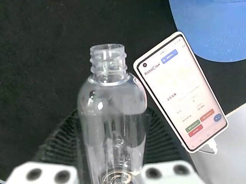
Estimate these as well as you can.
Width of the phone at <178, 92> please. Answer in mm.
75 mm.
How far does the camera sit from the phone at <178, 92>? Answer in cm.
23.2 cm.
